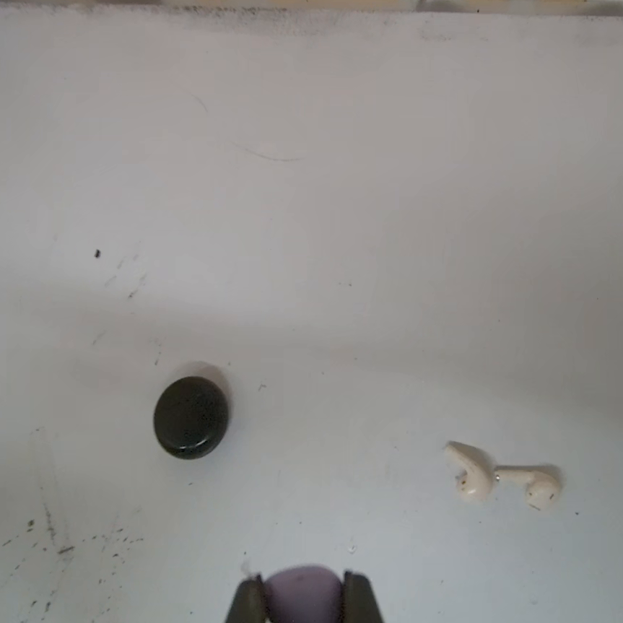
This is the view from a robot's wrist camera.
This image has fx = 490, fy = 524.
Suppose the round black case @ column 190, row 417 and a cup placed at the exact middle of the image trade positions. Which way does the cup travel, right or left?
Left.
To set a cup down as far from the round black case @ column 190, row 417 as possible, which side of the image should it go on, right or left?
Right.
